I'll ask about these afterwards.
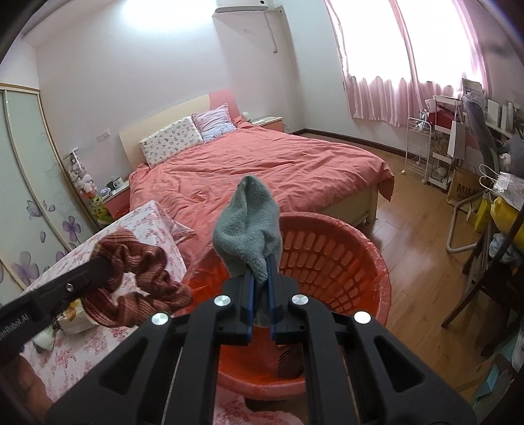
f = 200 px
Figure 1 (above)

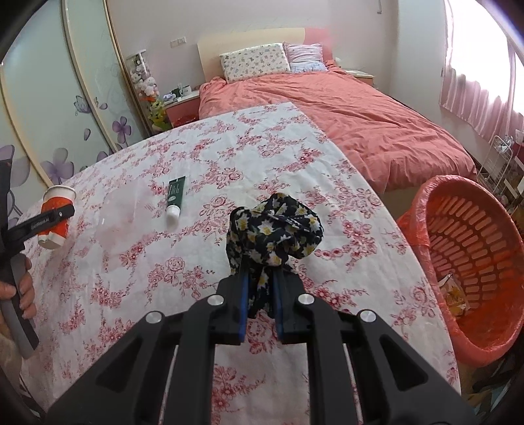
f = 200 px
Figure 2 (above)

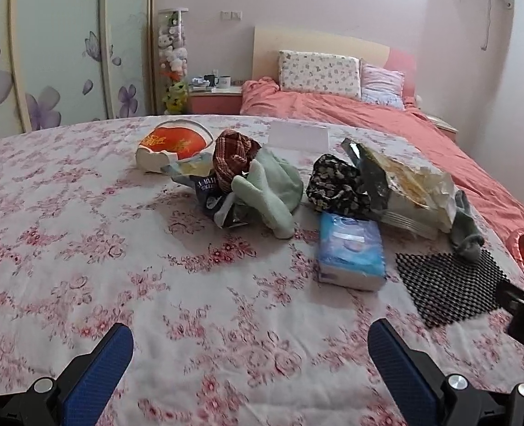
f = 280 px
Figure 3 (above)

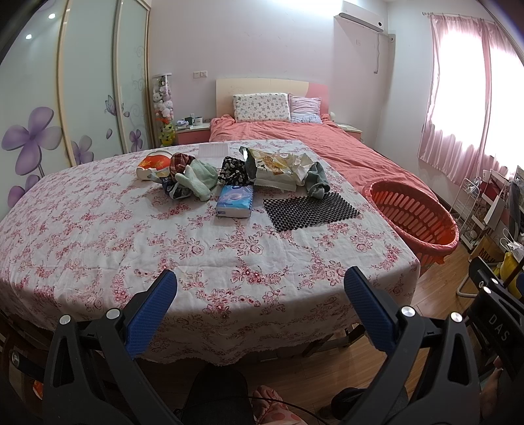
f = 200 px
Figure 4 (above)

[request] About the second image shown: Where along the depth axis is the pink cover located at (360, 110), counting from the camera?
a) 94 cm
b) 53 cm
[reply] a
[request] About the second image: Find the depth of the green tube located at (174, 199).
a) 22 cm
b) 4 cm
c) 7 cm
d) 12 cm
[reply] a
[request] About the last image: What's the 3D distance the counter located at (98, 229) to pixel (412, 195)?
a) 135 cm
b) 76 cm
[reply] b
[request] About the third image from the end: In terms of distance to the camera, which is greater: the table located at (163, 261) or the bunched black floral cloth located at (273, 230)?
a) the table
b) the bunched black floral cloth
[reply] a
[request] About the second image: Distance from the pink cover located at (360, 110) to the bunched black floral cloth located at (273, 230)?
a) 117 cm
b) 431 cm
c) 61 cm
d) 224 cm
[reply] a
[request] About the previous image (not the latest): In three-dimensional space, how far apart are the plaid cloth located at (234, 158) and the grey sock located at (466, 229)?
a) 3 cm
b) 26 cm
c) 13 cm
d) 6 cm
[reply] b
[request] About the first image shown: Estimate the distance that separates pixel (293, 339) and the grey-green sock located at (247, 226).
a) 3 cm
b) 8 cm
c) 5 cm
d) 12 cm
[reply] b
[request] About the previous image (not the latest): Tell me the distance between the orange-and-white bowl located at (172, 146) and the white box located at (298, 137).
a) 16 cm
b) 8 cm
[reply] a
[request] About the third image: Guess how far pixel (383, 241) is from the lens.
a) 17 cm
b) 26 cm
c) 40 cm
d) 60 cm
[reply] b
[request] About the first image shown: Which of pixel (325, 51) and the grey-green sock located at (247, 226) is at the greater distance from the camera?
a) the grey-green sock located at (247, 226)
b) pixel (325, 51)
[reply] b
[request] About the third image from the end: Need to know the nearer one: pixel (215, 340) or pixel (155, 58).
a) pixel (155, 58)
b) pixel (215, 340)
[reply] b
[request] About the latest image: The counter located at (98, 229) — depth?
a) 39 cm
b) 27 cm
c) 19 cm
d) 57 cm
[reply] b
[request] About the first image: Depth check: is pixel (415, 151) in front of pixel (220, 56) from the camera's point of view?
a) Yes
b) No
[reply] a
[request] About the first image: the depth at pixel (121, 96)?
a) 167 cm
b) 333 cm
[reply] a
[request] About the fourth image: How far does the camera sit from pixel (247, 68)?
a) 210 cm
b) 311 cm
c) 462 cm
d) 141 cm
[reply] a
